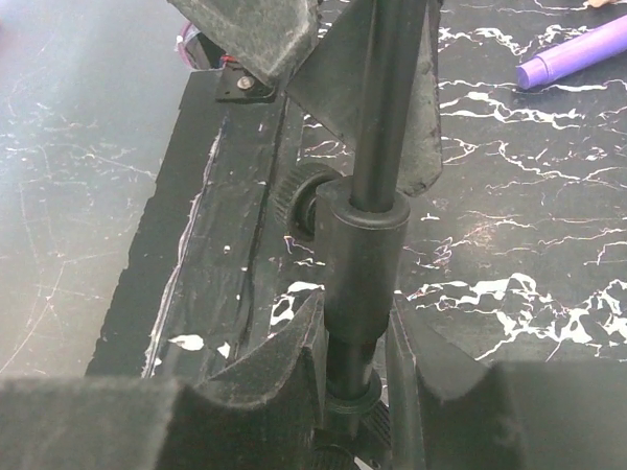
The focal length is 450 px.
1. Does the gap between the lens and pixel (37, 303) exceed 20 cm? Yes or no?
yes
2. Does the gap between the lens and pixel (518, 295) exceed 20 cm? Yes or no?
yes
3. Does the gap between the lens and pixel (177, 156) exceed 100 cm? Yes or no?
no
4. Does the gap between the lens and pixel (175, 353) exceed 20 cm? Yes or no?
yes
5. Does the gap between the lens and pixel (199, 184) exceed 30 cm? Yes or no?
yes
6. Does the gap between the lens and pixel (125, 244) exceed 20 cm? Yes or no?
yes
